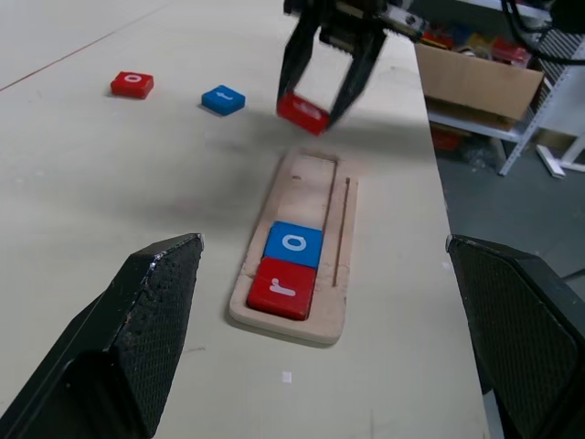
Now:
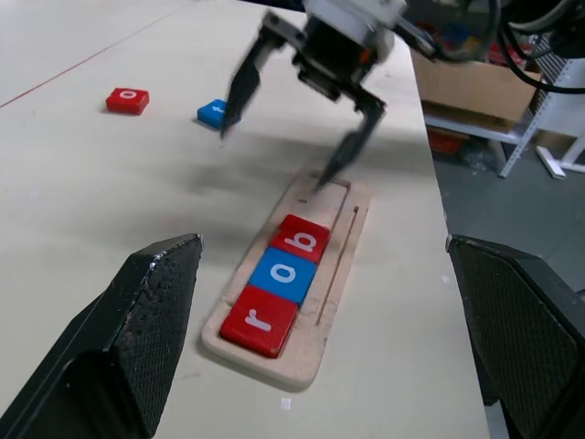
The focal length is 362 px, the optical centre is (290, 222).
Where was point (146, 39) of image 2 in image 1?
[150, 26]
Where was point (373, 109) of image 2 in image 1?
moved
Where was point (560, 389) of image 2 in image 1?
on the gripper
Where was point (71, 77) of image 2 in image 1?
[76, 60]
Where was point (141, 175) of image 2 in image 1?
[146, 155]
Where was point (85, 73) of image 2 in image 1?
[89, 57]
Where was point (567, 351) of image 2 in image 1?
on the gripper
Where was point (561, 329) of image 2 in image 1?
on the gripper
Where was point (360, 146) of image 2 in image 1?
moved
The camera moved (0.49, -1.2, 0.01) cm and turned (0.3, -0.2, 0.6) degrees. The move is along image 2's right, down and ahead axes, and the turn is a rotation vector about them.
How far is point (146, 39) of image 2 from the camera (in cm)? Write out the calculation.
Same point in image 1: (150, 26)
Lens distortion: small
Corrected for the turn = (150, 26) rotated by (-0.3, 0.2, -0.6) degrees = (150, 30)
Parallax in y = 30 - 39 = -9 px, too small to triangulate
Depth by eye ≈ 46.8 cm
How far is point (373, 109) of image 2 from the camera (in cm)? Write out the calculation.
Same point in image 1: it moved, so can't triangulate
Depth by eye ≈ 23.2 cm
